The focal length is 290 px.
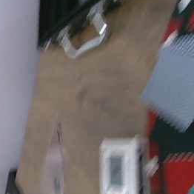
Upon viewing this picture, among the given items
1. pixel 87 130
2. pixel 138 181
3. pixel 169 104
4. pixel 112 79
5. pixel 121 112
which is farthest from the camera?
pixel 87 130

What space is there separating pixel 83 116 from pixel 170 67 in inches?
7.26

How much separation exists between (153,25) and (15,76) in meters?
0.417

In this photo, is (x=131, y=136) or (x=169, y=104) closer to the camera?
(x=169, y=104)

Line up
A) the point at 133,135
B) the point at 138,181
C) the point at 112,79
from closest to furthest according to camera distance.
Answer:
the point at 138,181 → the point at 133,135 → the point at 112,79

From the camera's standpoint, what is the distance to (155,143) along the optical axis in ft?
1.051

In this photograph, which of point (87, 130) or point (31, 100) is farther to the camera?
point (31, 100)

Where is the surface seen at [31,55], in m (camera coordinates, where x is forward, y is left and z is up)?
(0.682, 0.156, 0.098)

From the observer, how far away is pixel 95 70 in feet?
1.447

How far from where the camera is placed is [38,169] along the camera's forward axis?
0.580 m

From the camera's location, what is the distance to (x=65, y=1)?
49.8 centimetres

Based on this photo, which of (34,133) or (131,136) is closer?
(131,136)

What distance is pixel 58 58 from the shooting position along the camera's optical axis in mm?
554

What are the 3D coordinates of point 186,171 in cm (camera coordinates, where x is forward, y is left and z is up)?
(28.3, -8.4, -7.1)

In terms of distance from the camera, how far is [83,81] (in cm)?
46.7

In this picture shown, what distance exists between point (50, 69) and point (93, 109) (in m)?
0.188

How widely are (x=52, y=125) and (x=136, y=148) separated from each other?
25.6 cm

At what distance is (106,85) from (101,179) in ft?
0.428

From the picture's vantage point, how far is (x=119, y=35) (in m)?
0.401

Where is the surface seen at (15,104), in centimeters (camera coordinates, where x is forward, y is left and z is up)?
(69.5, 20.2, -1.7)

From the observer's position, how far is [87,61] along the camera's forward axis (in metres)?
0.463

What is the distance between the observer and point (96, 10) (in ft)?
1.325

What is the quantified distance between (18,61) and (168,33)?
0.430m
